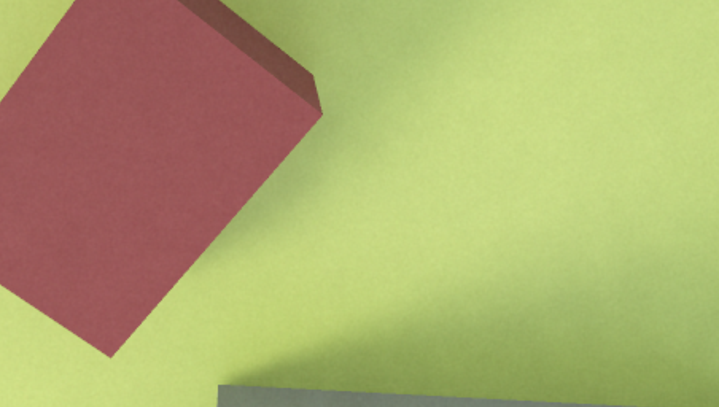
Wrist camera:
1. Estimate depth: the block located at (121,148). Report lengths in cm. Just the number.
21.4
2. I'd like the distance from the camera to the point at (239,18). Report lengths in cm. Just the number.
23.5
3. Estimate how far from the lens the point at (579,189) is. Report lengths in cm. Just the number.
26.3
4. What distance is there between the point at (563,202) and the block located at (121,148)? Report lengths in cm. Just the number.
11.2
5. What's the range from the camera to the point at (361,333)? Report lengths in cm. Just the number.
27.2
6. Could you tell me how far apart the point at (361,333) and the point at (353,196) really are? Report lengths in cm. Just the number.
3.9
